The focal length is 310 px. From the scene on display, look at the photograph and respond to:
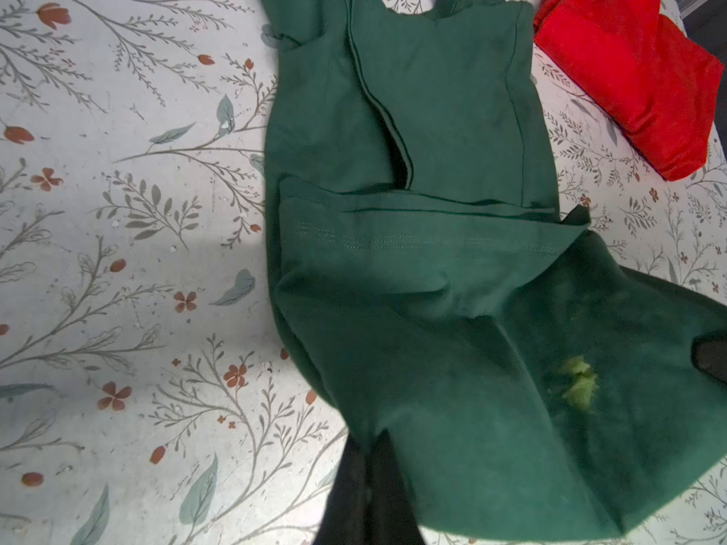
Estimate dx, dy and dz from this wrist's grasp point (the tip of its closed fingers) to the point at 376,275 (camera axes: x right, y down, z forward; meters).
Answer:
(0.009, -0.049, 0.106)

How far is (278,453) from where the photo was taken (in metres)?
0.179

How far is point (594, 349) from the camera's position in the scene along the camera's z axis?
0.190 meters

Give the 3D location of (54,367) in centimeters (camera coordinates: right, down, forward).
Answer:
(-15.3, 4.4, 15.3)

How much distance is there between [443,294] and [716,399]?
0.488 ft

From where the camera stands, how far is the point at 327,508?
2.60 inches

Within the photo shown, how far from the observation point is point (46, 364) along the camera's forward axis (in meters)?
0.152

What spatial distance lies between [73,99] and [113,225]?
0.073 m

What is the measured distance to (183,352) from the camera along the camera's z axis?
17.3cm

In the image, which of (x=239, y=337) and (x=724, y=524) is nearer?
(x=239, y=337)

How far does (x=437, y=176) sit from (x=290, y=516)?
0.231m

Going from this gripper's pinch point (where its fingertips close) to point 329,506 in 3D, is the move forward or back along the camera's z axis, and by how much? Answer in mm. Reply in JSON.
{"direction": "back", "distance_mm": 27}

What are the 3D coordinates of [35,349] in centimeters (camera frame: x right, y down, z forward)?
(-16.1, 3.5, 15.2)

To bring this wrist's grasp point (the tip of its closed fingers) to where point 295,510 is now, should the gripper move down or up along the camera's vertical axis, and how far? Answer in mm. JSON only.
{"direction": "down", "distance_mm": 78}

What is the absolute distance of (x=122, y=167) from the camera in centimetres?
17.9

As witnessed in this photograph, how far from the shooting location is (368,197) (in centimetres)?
20.9

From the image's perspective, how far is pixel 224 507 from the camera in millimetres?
166

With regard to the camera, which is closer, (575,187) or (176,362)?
(176,362)

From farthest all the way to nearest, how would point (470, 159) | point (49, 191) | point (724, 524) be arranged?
point (724, 524) → point (470, 159) → point (49, 191)

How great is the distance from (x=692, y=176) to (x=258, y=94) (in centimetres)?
55.1

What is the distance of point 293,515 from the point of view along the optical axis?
0.176 metres

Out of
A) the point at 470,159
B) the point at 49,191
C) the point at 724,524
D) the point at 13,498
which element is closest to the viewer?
the point at 13,498

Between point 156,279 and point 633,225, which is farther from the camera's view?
point 633,225

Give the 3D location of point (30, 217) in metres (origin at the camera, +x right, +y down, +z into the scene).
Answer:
(-0.173, -0.027, 0.161)

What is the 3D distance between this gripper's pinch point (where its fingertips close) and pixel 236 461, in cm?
11.5

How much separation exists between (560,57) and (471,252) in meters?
0.275

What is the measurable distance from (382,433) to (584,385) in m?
0.158
